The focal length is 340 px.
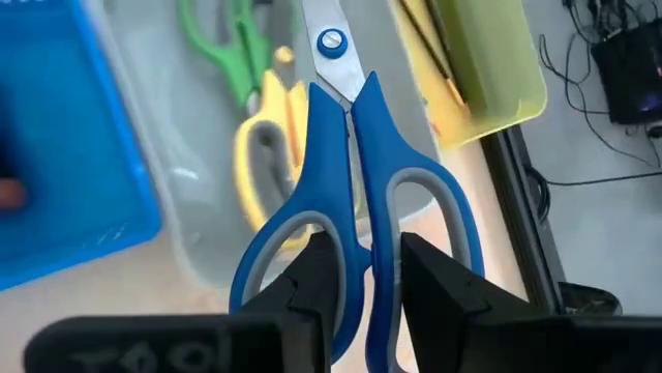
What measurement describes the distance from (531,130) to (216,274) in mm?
1554

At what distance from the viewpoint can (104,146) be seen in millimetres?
191

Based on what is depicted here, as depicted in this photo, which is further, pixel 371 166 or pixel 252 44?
pixel 252 44

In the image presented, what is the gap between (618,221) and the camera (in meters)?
1.599

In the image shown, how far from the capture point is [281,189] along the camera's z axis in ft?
0.552

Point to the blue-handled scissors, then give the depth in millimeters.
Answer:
(347,155), 105 millimeters

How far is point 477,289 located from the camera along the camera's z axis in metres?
0.067

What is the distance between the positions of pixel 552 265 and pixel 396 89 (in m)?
0.255

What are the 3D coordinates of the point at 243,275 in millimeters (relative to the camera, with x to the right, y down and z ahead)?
(-26, 25, 97)

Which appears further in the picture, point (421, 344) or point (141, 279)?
point (141, 279)

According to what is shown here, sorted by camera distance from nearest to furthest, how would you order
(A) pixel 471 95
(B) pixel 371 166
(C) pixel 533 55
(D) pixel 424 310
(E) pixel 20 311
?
(D) pixel 424 310, (B) pixel 371 166, (E) pixel 20 311, (C) pixel 533 55, (A) pixel 471 95

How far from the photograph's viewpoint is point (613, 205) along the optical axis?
5.235ft

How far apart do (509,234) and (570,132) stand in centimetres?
155.0

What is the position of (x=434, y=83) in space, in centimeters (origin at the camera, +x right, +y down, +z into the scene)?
(8.9, -9.1, 28.9)

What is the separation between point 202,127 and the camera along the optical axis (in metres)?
0.211

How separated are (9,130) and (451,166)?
0.979 ft

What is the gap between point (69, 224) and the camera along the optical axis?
0.595 ft

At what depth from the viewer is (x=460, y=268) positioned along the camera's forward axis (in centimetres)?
7.8
